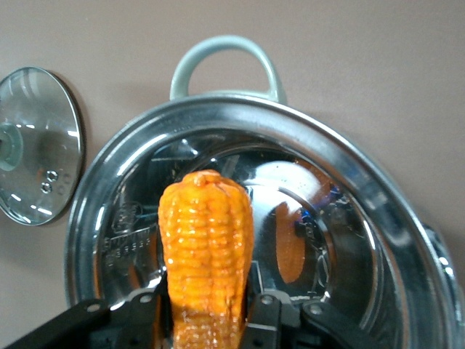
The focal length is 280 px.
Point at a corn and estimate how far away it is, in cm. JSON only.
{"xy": [205, 223], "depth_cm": 11.6}
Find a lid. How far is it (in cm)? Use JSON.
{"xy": [41, 136], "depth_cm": 39.7}
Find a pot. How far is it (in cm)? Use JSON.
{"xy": [341, 265], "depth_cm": 23.1}
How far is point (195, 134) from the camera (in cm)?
17.0
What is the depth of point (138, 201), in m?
0.21
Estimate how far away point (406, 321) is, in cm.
12.8
